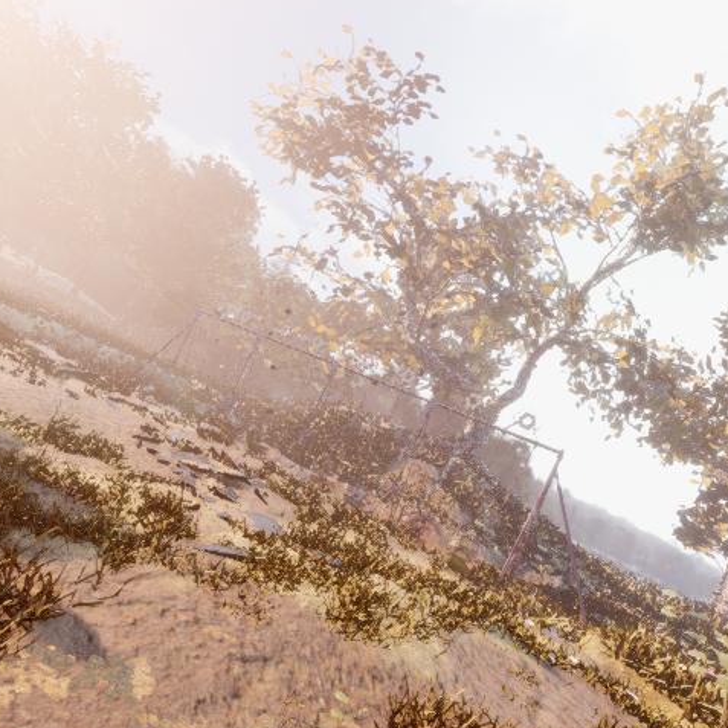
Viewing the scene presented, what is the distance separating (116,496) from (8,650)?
15.9 feet

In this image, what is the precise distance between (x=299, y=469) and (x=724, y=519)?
4578 cm

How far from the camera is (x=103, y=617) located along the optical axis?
5361 millimetres

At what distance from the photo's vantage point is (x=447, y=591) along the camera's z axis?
39.9ft

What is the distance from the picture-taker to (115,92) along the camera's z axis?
71.1 meters

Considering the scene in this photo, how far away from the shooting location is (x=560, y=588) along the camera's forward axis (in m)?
26.6

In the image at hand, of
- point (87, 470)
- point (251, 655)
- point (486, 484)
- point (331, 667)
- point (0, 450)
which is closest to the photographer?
point (251, 655)

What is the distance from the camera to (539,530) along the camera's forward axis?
3094 cm

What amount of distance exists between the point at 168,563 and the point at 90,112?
81.6 m

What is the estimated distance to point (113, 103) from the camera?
72.1m

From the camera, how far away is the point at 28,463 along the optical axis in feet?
27.6

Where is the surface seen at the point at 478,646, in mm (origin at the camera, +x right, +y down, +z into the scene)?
(2466, 6155, 10277)

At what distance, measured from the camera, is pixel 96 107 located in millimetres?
71536

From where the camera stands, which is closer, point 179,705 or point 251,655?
point 179,705

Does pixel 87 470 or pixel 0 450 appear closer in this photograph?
pixel 0 450

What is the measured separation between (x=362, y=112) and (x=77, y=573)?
3001 centimetres

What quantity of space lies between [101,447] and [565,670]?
1269 cm

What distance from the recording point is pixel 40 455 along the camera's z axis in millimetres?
9517

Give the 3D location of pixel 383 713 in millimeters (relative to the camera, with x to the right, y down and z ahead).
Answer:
(274, 4982, 6596)

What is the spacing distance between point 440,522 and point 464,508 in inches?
108

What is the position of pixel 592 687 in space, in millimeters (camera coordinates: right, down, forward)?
(5276, 7519, 11012)

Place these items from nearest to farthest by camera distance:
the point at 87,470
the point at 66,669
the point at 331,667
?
the point at 66,669 < the point at 331,667 < the point at 87,470

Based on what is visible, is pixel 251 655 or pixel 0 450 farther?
pixel 0 450
